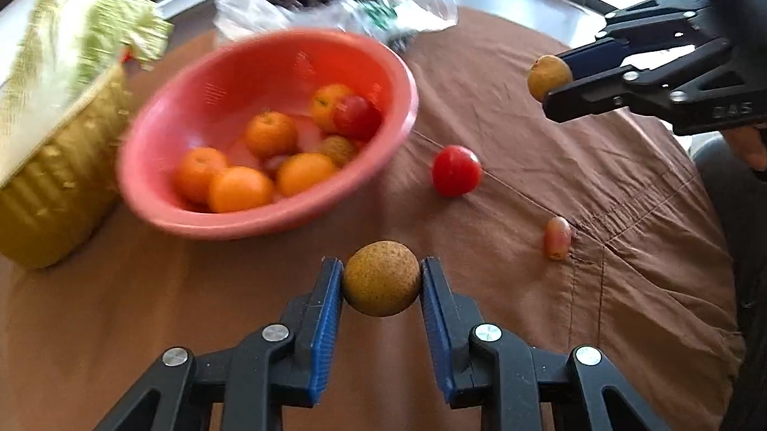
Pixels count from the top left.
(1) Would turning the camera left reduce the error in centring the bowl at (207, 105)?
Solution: yes
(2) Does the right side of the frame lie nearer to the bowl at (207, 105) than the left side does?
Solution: no
